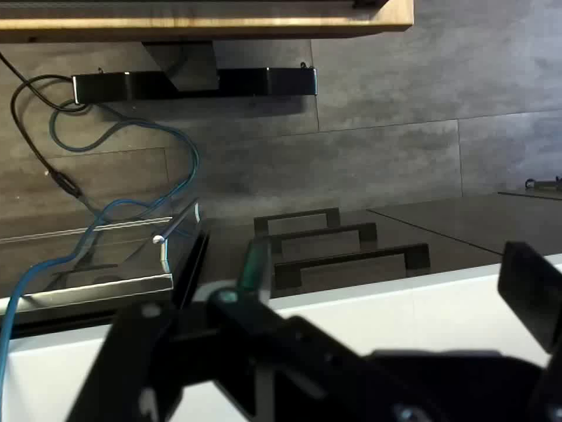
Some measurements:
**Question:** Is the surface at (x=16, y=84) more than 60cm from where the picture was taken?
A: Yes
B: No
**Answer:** A

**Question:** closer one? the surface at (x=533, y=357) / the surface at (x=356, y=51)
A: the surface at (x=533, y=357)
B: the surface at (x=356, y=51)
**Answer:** A

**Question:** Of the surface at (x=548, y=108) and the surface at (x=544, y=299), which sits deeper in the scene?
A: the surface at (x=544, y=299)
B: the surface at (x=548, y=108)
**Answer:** B

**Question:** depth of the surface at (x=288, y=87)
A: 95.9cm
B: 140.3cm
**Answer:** A

